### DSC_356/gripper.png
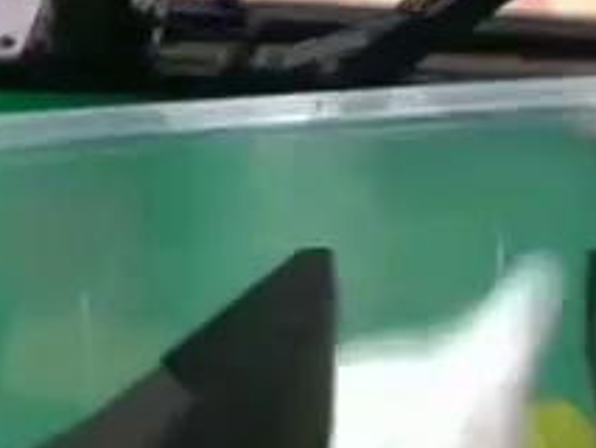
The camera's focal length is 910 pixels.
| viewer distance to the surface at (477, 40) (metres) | 0.499 |
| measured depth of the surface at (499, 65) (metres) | 0.493 |
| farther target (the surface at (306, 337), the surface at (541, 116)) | surface at (541, 116) |
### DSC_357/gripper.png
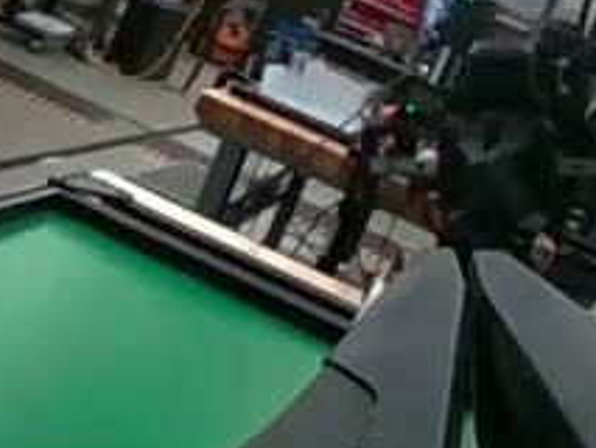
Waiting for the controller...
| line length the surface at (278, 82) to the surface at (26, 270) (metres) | 1.649 |
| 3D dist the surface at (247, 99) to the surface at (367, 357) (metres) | 2.036 |
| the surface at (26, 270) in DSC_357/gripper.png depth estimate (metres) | 0.687 |
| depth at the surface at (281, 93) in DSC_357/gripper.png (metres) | 2.228 |
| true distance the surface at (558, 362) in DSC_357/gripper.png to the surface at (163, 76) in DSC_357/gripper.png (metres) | 5.921 |
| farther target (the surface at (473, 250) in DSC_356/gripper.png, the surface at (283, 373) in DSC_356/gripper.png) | surface at (473, 250) in DSC_356/gripper.png |
